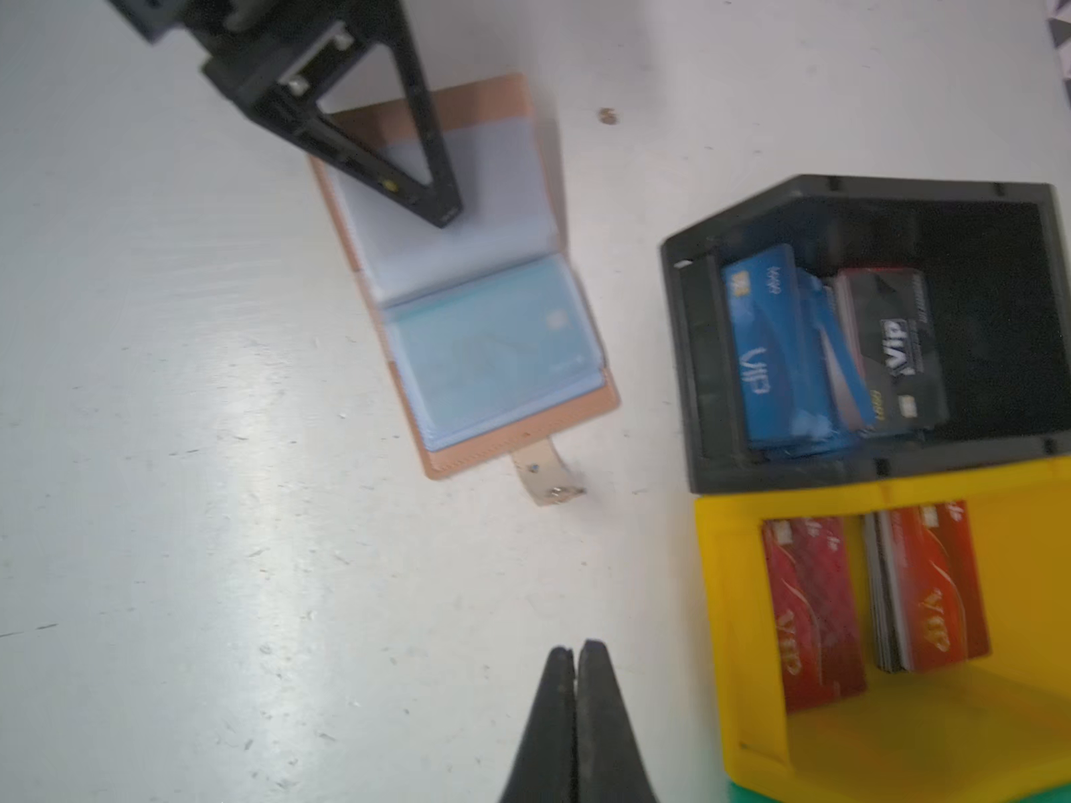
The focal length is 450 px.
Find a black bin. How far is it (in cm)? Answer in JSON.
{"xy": [978, 232], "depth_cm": 23.4}
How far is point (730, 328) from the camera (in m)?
0.22
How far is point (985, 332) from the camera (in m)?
0.24
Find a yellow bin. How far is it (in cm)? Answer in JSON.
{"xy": [1005, 726], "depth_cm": 20.5}
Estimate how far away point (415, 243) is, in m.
0.23
